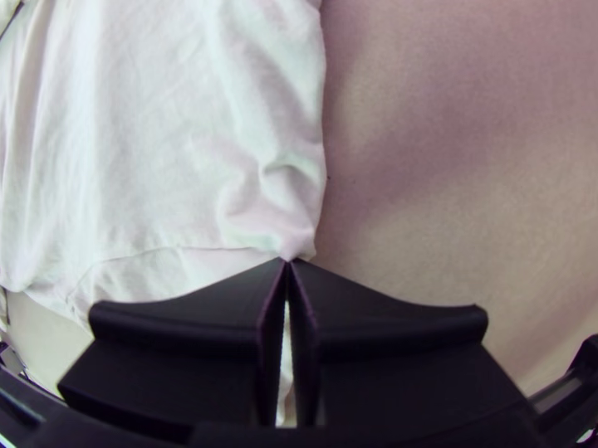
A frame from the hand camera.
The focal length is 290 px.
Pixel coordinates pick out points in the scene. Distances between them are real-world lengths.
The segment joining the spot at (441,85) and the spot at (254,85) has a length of 7.9 centimeters.
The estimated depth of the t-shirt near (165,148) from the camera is 12.0 centimeters.
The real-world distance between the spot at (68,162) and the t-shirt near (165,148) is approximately 8.0 centimeters.
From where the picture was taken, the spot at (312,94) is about 10.0 centimeters away.
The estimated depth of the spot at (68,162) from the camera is 13.0 centimeters.
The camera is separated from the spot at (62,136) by 12.5 centimeters.
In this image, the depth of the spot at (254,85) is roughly 9.7 centimeters.
